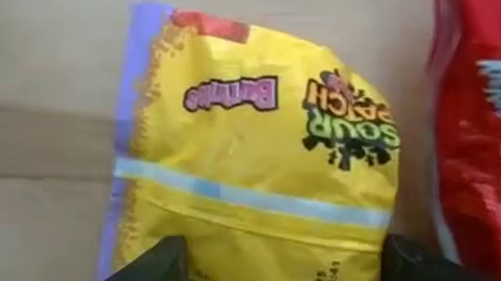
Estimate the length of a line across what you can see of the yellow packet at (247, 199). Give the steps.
Physical span ≈ 6.5 cm
Opposite edges: (112, 182), (390, 218)
Apparent span = √((390 − 112)² + (218 − 182)²) = 280 px
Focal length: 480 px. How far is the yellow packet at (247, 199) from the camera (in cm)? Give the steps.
Distance from the camera = focal length × physical span / apparent span = 480 × 6.5 / 280 = 11.1 cm
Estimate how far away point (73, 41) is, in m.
0.122
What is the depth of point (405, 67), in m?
0.121
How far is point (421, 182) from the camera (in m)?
0.119
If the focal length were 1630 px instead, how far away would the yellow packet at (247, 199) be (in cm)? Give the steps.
Distance from the camera = focal length × physical span / apparent span = 1630 × 6.5 / 280 = 37.8 cm
